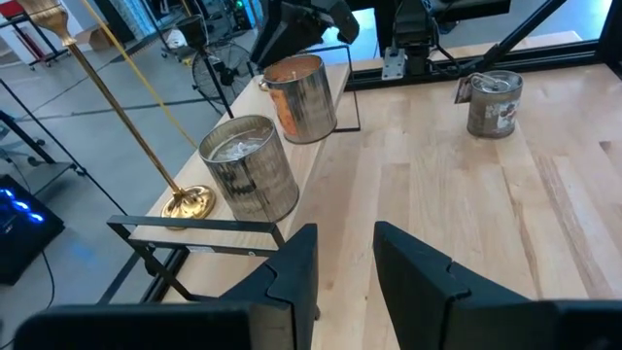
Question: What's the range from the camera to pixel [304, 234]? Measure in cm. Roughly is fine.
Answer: Approx. 9 cm

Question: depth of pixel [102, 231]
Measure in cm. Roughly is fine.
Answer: Approx. 202 cm

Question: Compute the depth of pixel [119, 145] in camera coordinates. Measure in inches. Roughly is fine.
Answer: Approx. 113 in

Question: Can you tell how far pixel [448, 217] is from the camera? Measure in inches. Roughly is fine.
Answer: Approx. 18 in

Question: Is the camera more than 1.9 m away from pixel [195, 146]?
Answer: Yes

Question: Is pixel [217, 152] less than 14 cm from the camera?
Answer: No

